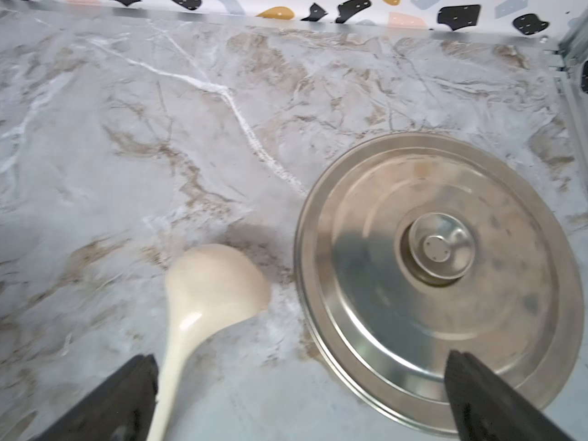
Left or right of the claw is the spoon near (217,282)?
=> left
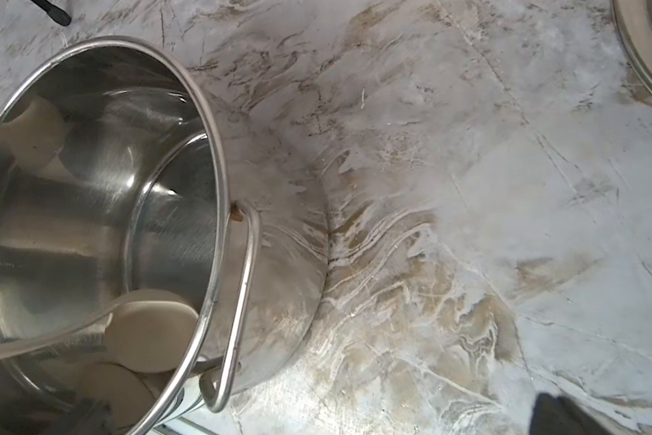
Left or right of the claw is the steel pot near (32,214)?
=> left
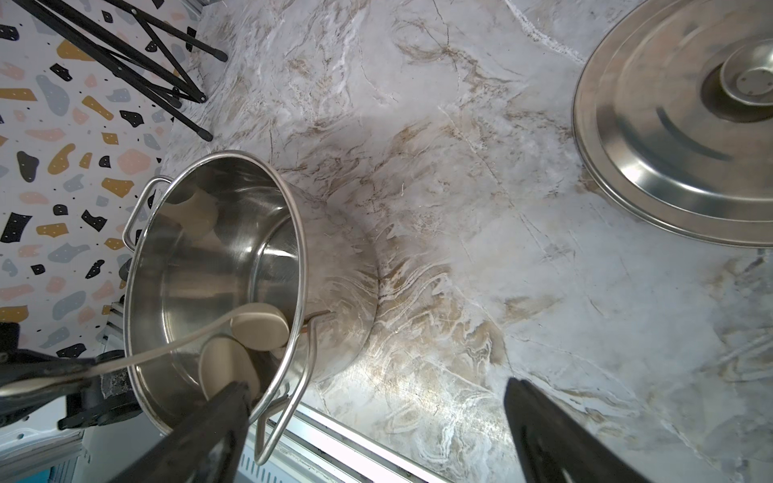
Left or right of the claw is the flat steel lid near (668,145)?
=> right
